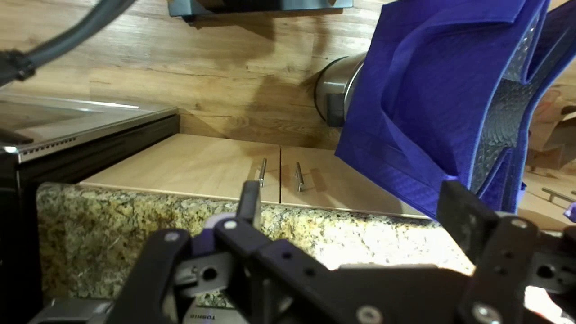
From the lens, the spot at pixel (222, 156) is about 986 mm away.
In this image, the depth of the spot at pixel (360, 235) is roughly 574 mm.
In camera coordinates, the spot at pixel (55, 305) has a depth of 540 mm.
